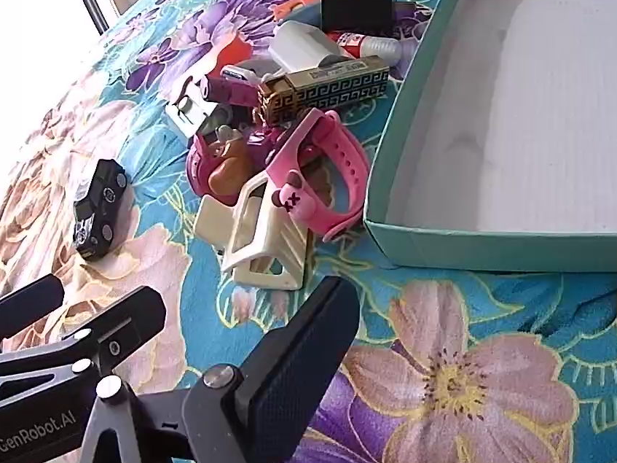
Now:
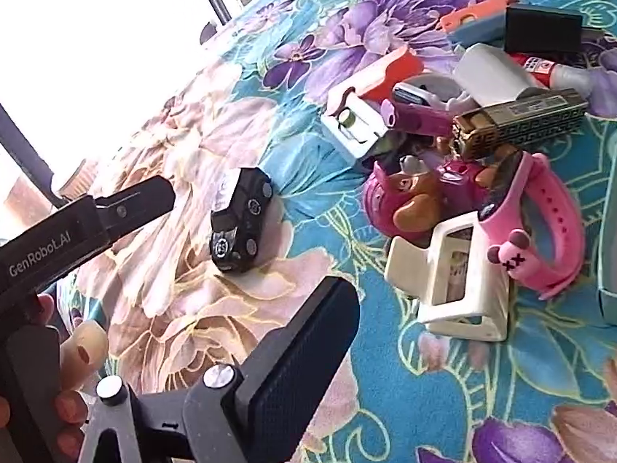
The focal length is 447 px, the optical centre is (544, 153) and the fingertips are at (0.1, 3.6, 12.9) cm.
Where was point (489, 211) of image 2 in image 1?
[271, 157]
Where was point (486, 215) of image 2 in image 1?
[269, 162]
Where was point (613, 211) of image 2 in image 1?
[392, 154]
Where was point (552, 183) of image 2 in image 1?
[343, 137]
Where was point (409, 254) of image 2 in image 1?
[216, 211]
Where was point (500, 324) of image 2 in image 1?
[294, 271]
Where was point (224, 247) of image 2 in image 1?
[84, 234]
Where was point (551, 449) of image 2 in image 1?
[343, 391]
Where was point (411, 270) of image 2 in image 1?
[216, 224]
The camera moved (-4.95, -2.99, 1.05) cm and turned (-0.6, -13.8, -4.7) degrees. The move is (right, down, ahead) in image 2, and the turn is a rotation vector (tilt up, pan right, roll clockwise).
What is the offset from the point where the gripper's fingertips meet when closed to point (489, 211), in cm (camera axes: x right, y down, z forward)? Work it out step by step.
Same point in image 1: (271, 157)
Lens distortion: too large to triangulate
Depth ≈ 17.1 cm
Right of the camera = (x - centre x) · depth / focal length = (489 - 544) · 17.1 / 447 = -2.1 cm
Down from the camera = (y - centre y) · depth / focal length = (211 - 153) · 17.1 / 447 = 2.2 cm
From the fingertips = (right, down, depth) - fingertips = (-2.1, 2.2, 17.1) - (0.1, 3.6, 12.9) = (-2.2, -1.4, 4.2) cm
Between the fingers? no
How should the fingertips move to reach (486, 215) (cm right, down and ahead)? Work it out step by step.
Same point in image 1: (269, 162)
Lens distortion: too large to triangulate
Depth ≈ 17.1 cm
Right of the camera = (x - centre x) · depth / focal length = (486 - 544) · 17.1 / 447 = -2.2 cm
Down from the camera = (y - centre y) · depth / focal length = (215 - 153) · 17.1 / 447 = 2.4 cm
From the fingertips = (right, down, depth) - fingertips = (-2.2, 2.4, 17.1) - (0.1, 3.6, 12.9) = (-2.3, -1.2, 4.2) cm
Between the fingers? no
